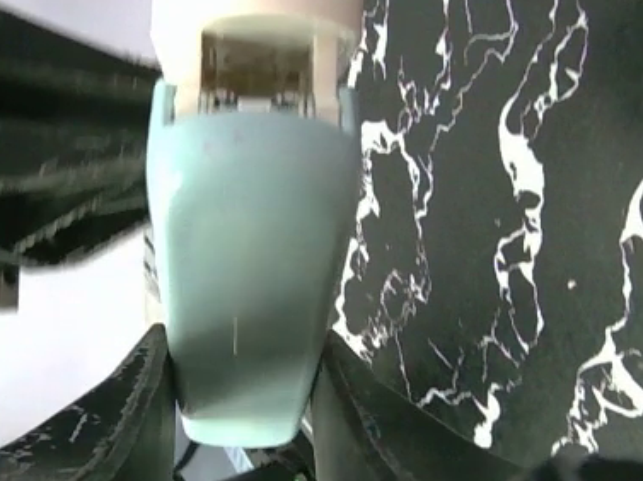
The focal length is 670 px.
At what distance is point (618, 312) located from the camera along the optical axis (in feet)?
0.706

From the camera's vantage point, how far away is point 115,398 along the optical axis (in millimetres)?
96

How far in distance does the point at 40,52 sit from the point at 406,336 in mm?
206

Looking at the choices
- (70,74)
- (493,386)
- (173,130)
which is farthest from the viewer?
(493,386)

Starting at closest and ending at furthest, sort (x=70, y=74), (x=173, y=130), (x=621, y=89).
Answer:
(x=173, y=130)
(x=70, y=74)
(x=621, y=89)

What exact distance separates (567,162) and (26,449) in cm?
19.1

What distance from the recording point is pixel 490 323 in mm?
264

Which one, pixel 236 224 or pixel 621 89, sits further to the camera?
pixel 621 89

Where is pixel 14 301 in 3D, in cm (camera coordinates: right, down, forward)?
(-9.5, 1.9, 19.8)

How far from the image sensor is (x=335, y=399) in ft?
0.370

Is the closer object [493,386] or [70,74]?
[70,74]

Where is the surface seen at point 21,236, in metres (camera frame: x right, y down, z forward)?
(-0.085, -0.001, 0.181)

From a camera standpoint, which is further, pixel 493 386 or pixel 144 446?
pixel 493 386

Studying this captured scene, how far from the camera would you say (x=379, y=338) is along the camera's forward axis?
12.91 inches

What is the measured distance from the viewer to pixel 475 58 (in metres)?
0.245

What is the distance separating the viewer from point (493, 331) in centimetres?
26.2

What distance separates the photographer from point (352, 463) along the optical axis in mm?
97

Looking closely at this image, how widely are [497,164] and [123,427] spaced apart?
0.189 m

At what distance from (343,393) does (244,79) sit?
1.97 inches

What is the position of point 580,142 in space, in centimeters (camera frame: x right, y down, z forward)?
(8.0, -3.0, 21.6)

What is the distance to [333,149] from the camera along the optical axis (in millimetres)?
90

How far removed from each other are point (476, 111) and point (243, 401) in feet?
0.529

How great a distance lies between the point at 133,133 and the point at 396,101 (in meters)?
0.144
